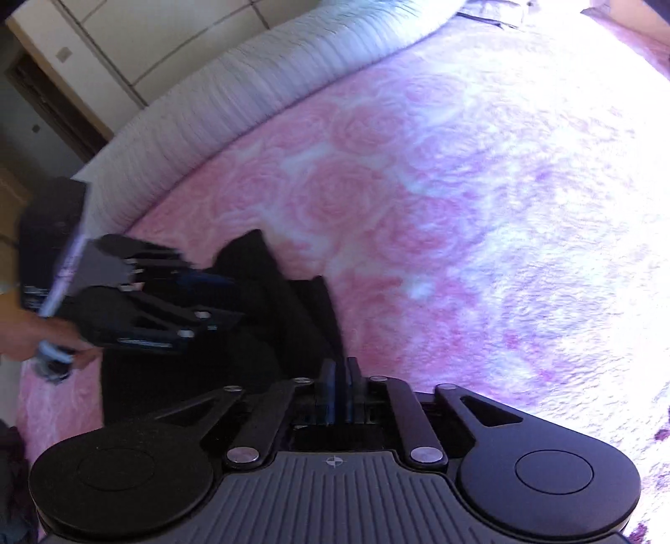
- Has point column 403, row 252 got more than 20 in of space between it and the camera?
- No.
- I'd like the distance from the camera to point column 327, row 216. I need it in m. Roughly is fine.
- 0.31 m.
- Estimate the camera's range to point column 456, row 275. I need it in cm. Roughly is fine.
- 23 cm.
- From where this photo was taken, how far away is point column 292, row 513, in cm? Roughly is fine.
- 4 cm.
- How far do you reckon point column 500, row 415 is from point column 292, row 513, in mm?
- 58 mm.
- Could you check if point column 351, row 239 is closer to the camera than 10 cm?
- No.
